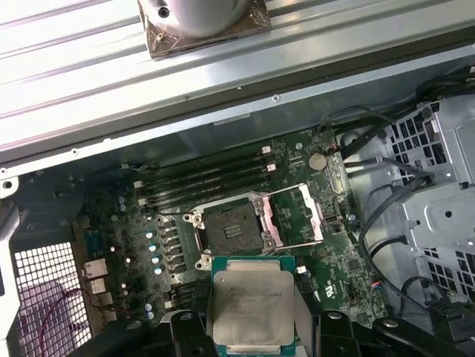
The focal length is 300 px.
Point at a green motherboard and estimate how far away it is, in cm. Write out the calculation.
Position in the image: (141, 228)
Opposite edges: (102, 277), (358, 223)
Span in the image = sqrt((358 - 102)^2 + (277 - 223)^2) = 262 px
Physical span ≈ 28.6 cm
Distance = focal length * physical span / span in the image = 300 * 28.6 / 262 = 32.7 cm
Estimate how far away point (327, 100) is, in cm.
25.5
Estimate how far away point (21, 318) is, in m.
0.22
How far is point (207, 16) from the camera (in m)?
0.34
